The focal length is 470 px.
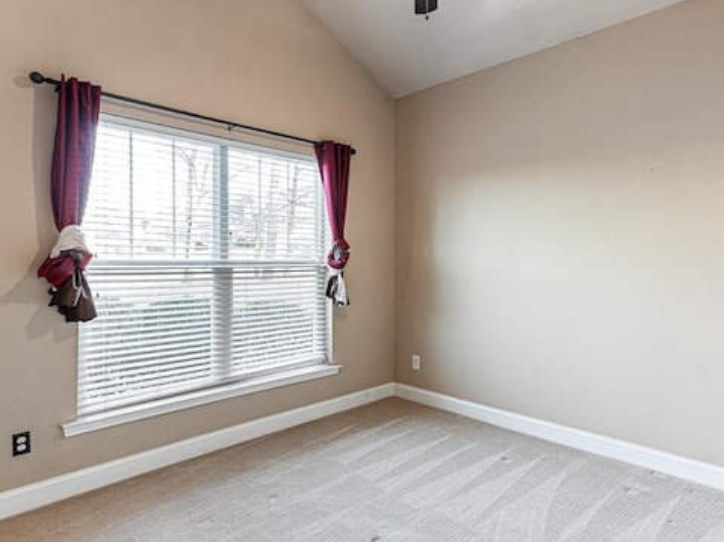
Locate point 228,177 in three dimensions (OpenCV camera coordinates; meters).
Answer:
(-0.89, -0.64, 3.27)

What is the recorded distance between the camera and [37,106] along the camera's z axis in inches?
99.8

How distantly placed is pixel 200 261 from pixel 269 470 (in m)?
1.39

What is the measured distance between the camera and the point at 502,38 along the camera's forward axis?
10.8ft

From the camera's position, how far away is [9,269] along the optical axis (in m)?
2.47

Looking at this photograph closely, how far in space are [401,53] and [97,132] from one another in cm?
229

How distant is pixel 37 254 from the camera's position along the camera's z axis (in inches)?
100

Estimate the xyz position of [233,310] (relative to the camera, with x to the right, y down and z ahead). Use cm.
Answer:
(-88, 27, 333)

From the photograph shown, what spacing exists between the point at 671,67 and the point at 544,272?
1.45 m

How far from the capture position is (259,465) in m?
2.92

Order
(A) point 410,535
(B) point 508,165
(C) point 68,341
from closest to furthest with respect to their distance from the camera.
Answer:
(A) point 410,535
(C) point 68,341
(B) point 508,165

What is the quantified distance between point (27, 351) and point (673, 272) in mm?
3559

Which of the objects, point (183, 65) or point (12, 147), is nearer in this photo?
point (12, 147)

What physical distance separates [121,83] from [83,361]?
5.18ft

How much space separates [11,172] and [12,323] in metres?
0.75

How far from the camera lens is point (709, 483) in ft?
8.06

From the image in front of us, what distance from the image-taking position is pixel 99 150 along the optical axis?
2729mm

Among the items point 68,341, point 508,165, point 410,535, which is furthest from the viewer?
point 508,165

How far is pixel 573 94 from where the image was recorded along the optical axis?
307 centimetres

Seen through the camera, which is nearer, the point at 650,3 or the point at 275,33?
the point at 650,3

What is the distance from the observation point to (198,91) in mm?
3093

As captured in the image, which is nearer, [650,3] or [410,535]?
[410,535]

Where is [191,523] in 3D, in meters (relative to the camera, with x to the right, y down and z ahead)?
(-0.82, 1.22, 2.32)
